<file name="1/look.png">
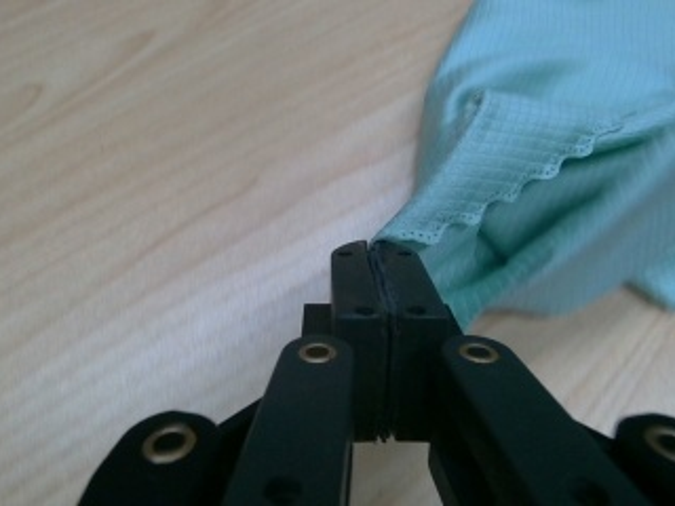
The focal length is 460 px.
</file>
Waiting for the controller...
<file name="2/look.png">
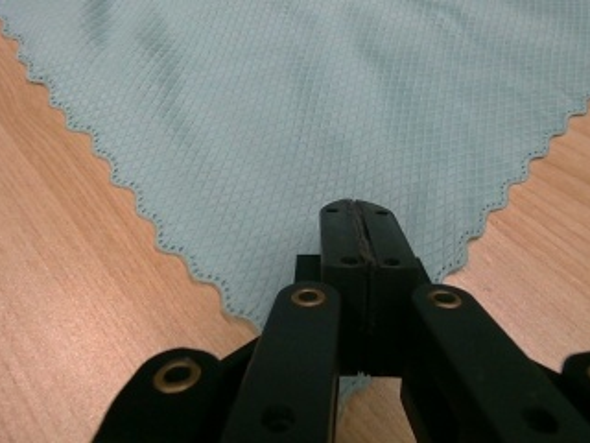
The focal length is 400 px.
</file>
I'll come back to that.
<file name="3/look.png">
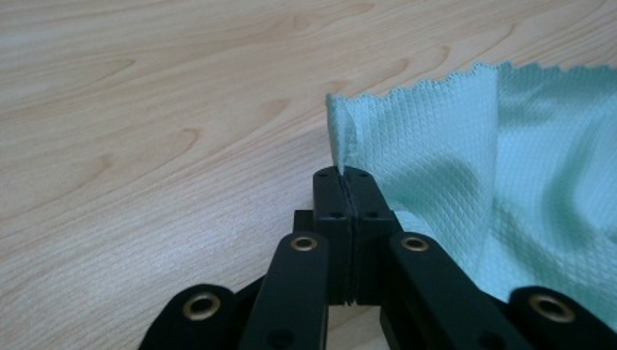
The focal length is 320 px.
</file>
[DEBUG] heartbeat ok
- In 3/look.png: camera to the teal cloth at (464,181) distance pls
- 0.108 metres.
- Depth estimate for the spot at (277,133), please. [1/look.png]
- 0.166 metres.
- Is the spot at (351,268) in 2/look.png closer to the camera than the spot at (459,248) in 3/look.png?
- Yes.
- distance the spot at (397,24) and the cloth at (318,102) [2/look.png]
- 0.053 metres.
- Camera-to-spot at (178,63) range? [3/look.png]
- 0.183 metres.
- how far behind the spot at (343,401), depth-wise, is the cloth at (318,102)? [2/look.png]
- 0.048 metres.
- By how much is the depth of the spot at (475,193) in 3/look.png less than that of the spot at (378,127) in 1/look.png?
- 0.058 metres.
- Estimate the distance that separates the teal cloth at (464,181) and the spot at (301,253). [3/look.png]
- 0.069 metres.
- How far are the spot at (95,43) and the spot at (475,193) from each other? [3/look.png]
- 0.216 metres.
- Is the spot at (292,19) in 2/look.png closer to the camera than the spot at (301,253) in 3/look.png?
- No.
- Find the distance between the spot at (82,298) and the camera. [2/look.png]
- 0.110 metres.
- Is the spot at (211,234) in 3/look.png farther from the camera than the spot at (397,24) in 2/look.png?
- No.
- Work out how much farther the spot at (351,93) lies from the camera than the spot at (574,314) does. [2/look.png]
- 0.037 metres.
